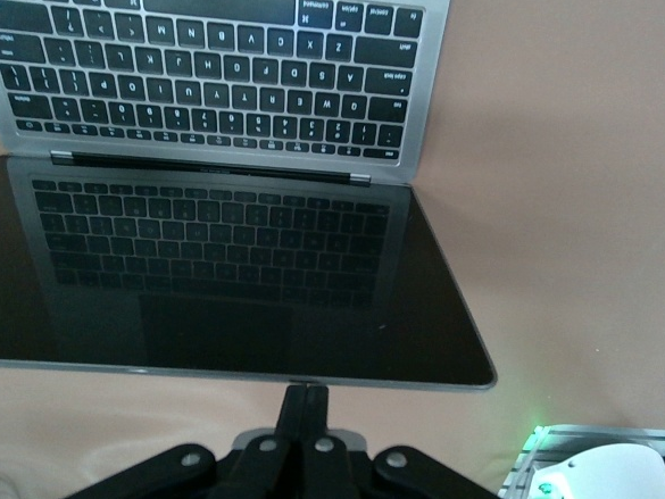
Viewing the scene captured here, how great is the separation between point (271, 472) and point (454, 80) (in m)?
0.283

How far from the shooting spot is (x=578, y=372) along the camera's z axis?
0.464 meters

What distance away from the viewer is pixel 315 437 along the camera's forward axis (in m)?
0.122

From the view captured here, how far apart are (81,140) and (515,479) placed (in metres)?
0.620

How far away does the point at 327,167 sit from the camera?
0.331 metres

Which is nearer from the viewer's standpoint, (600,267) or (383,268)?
(383,268)

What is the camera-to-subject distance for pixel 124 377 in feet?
1.484

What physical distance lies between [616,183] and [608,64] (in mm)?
97

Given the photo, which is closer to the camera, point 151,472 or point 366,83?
point 151,472

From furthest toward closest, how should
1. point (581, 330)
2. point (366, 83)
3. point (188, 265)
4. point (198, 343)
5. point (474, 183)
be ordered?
point (581, 330), point (474, 183), point (366, 83), point (188, 265), point (198, 343)

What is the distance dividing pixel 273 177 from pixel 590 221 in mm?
267

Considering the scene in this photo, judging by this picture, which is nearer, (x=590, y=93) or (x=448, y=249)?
(x=590, y=93)

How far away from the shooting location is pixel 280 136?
1.043 ft

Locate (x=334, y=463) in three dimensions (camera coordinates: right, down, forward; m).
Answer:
(0.001, 0.053, 0.108)

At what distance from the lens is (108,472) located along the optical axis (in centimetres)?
53.5

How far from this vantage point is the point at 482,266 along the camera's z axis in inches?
15.34

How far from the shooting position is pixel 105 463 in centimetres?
52.7

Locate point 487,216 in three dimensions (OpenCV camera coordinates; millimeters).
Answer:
(128, -27, 363)

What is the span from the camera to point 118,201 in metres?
0.274

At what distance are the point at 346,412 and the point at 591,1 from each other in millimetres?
429

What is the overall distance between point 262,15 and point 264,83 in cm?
4.1

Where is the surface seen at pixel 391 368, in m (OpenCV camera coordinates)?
(0.022, 0.045, 0.164)

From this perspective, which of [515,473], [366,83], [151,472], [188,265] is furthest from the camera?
[515,473]
